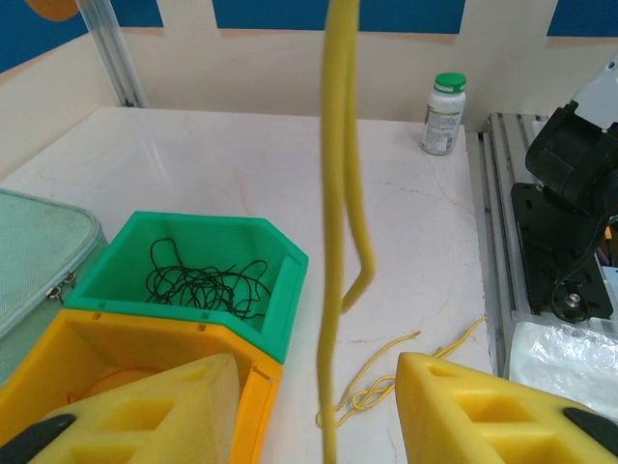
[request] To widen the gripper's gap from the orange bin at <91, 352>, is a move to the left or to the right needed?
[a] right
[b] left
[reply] [a] right
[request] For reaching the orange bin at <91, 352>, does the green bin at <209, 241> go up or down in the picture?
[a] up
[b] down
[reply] [b] down
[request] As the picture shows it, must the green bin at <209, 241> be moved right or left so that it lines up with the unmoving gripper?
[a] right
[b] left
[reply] [a] right
